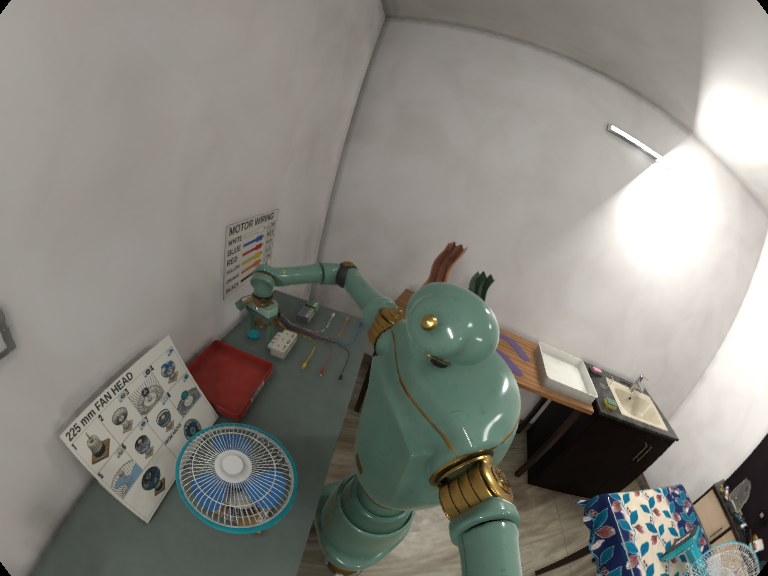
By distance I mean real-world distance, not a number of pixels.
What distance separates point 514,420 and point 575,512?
6.673 feet

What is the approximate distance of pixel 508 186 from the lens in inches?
62.61

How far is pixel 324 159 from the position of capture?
160.9 cm

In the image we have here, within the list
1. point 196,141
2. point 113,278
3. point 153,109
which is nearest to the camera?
point 153,109

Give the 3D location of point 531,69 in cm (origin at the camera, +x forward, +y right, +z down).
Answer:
(126.5, 94.4, -139.9)

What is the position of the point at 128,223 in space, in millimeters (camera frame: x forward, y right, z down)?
(440, -569, -144)

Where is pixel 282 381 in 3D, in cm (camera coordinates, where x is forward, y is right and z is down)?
(95.2, -37.0, 34.0)

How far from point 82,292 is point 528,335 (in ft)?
7.351

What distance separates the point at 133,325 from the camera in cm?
52.6

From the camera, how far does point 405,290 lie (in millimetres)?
1995

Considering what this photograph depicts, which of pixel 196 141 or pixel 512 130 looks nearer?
pixel 196 141

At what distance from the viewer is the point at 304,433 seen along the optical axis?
78.7cm

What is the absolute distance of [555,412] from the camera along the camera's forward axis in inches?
68.52

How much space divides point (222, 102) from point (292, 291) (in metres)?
1.408

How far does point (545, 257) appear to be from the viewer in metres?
1.637

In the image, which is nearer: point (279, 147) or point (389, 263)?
point (279, 147)

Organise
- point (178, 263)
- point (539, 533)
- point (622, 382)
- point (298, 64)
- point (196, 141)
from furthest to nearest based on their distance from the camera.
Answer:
point (622, 382)
point (539, 533)
point (298, 64)
point (178, 263)
point (196, 141)

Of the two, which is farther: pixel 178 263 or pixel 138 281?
pixel 178 263

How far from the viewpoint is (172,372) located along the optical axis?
0.595m

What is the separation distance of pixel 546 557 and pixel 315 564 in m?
1.393

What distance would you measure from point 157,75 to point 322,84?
979 mm

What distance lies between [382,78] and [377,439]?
6.836 feet

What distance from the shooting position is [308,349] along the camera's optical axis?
115.7 cm
